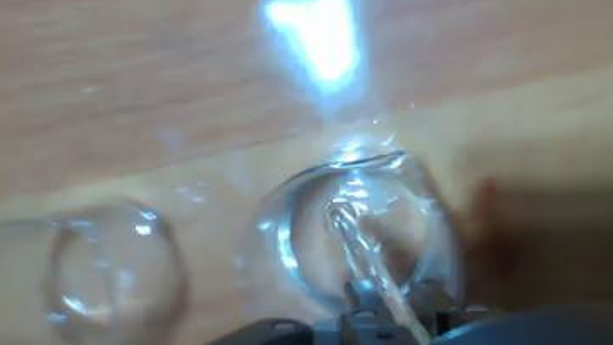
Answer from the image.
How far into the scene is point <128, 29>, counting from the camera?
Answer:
0.415 metres
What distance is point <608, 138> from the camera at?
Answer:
0.394 metres
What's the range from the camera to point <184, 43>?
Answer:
0.412 metres
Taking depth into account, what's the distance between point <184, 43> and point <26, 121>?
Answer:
0.102 metres
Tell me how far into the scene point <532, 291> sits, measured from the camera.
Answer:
0.406 metres
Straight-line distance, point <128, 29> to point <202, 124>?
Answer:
0.067 metres
